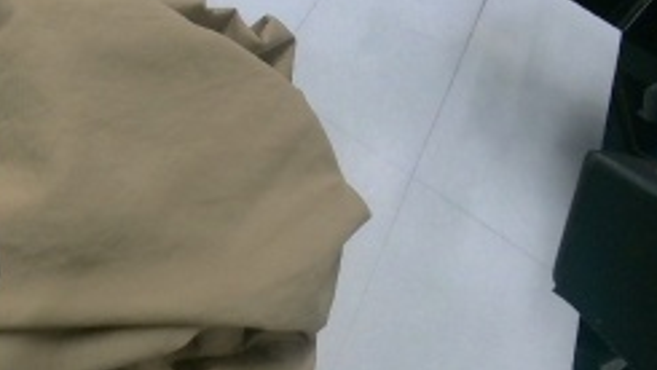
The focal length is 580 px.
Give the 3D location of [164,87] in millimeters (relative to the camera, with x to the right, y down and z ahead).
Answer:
(-46, -27, 159)

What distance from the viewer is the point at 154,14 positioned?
0.160m

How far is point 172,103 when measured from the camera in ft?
0.527

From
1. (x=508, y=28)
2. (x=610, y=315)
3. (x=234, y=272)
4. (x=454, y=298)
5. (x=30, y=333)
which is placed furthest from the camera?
(x=508, y=28)

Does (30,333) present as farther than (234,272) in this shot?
No

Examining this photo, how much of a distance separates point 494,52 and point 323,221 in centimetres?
26.9

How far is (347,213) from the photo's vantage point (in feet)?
0.603

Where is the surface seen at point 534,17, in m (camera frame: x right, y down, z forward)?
(0.143, -0.118, 0.448)

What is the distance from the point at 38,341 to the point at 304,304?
0.235 feet

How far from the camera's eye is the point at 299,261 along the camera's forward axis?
0.536 feet

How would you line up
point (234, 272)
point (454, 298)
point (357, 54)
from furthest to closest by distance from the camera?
point (357, 54) → point (454, 298) → point (234, 272)

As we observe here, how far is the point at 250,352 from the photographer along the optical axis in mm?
193

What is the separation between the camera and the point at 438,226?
0.301 m

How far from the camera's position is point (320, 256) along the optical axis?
169 millimetres

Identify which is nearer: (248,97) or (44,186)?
(44,186)

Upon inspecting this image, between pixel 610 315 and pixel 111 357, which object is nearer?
pixel 610 315

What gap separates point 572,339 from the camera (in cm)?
30.2

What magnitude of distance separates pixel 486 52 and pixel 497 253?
0.151 meters

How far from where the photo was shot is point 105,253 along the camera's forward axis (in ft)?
0.453

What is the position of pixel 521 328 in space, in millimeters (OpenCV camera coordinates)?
(91, 69, 291)

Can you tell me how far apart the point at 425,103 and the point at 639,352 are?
27.4cm

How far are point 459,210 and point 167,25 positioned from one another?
199 millimetres
